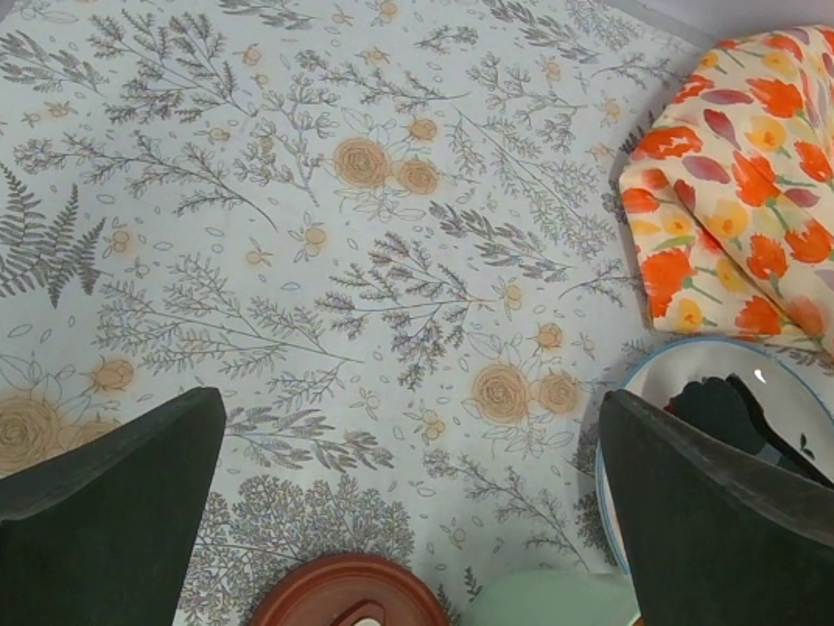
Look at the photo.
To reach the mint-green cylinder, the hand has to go right.
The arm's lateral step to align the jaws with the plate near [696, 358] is 0.195 meters to the right.
